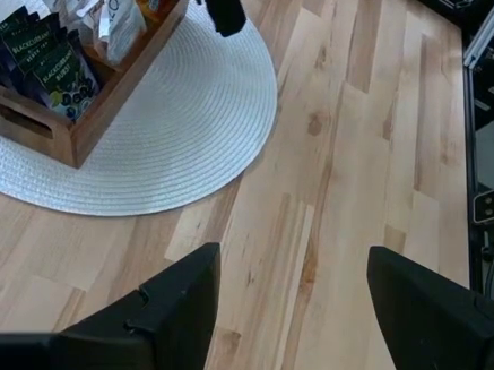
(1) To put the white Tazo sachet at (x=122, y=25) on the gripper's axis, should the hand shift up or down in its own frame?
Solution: Up.
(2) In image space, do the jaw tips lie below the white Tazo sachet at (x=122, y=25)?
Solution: Yes.
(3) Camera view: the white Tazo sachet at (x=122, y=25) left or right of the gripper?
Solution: Left.
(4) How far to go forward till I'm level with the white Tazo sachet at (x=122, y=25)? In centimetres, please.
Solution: 25.8 centimetres.
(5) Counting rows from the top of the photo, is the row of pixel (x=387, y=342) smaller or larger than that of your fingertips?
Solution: Larger.
